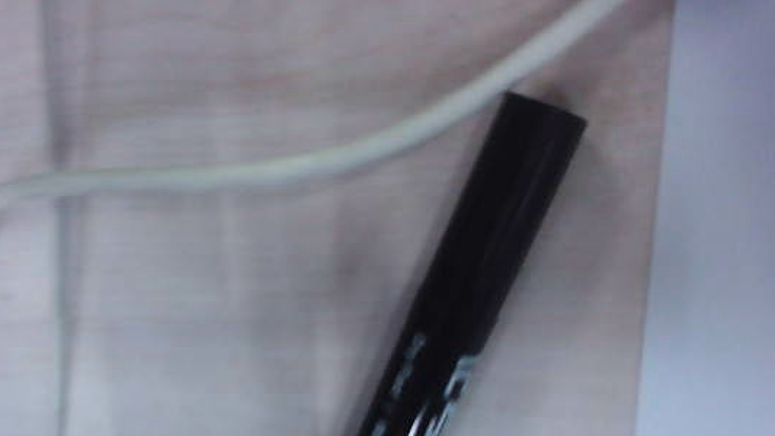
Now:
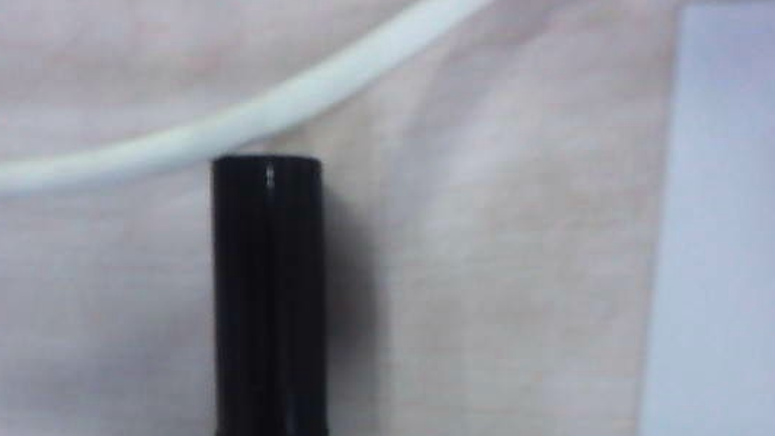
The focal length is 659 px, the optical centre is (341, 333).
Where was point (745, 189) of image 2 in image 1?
[722, 88]
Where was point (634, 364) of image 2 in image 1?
[646, 222]
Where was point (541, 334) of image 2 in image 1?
[578, 206]
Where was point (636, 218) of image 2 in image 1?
[645, 115]
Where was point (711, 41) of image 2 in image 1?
out of view
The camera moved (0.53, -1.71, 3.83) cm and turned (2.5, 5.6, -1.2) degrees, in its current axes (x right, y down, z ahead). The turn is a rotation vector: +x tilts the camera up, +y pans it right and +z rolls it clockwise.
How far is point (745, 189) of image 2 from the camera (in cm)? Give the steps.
Match in image 1: (722, 88)
Lens distortion: small
Corrected for the turn = (722, 88) rotated by (-2.5, -5.6, 1.2) degrees = (640, 138)
Shift in x = 640 − 745 = -105 px
Pixels from centre = 640 − 341 = 299 px
Depth = (focal length × move right − pixels from centre × move ahead) ÷ shift = (659 × 0.53 − 299 × 3.83) ÷ (-105) = (349.27 − 1145.17) ÷ (-105) = -795.9 ÷ (-105) = 7.6 cm
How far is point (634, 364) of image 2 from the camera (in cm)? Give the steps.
Match in image 1: (646, 222)
Lens distortion: small
Corrected for the turn = (646, 222) rotated by (-2.5, -5.6, 1.2) degrees = (571, 261)
Shift in y = 261 − 364 = -103 px
Pixels from centre = 261 − 333 = -72 px
Depth = (focal length × move down − pixels from centre × move ahead) ÷ shift = (659 × (-1.71) − (-72) × 3.83) ÷ (-103) = (-1126.89 − (-275.76)) ÷ (-103) = -851.13 ÷ (-103) = 8.3 cm
